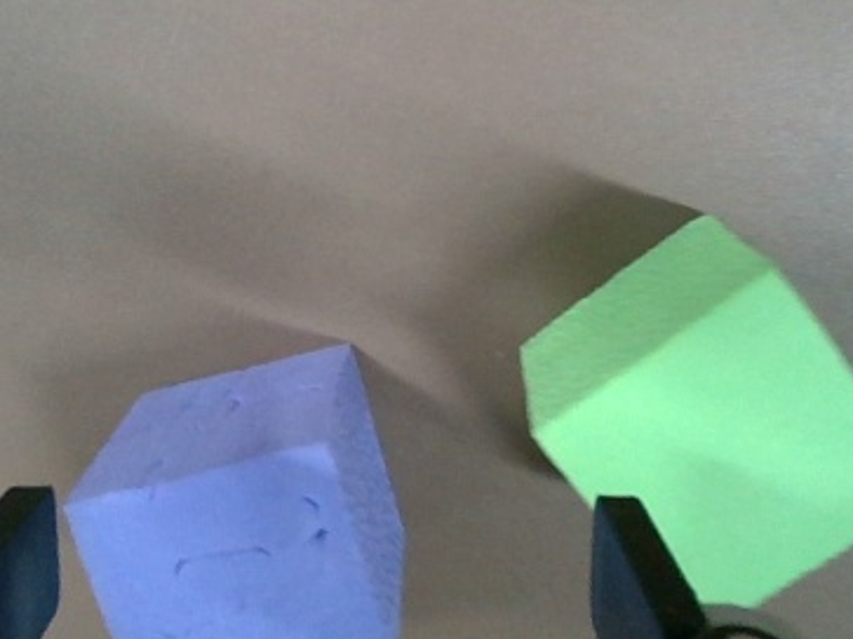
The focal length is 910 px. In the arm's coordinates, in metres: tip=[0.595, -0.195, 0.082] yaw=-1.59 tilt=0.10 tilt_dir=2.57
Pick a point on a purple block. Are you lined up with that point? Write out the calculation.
Purple block: at (231, 515)
Going straight down, the gripper lands at: (343, 458)
Error right in the picture ≈ -0.025 m
Error up in the picture ≈ -0.011 m
Picture right, in the arm's axes = (cos(yaw), sin(yaw)) = (cos(-1.59), sin(-1.59)) = (-0.019, -1.000)
Picture up, in the arm's axes = (-sin(yaw), cos(yaw)) = (1.000, -0.019)
Move = error right × picture right + error up × picture up = -0.025 × (-0.019, -1.000) + (-0.011) × (1.000, -0.019) = (-0.011, 0.025) m
Target = tip + move = (0.595, -0.195) + (-0.011, 0.025) = (0.584, -0.170) m
Distance to move = √((-0.011)² + 0.025²) = 0.027 m
Lined up (within 0.02 m)? 0.027 ≥ 0.02, so no
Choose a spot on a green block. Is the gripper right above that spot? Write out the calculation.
Green block: at (692, 391)
Going straight down, the gripper lands at: (343, 458)
Error right in the picture ≈ 0.072 m
Error up in the picture ≈ 0.017 m
Picture right, in the arm's axes = (cos(yaw), sin(yaw)) = (cos(-1.59), sin(-1.59)) = (-0.019, -1.000)
Picture up, in the arm's axes = (-sin(yaw), cos(yaw)) = (1.000, -0.019)
Move = error right × picture right + error up × picture up = 0.072 × (-0.019, -1.000) + 0.017 × (1.000, -0.019) = (0.016, -0.072) m
Target = tip + move = (0.595, -0.195) + (0.016, -0.072) = (0.611, -0.267) m
Distance to move = √(0.016² + (-0.072)²) = 0.074 m
Lined up (within 0.02 m)? 0.074 ≥ 0.02, so no
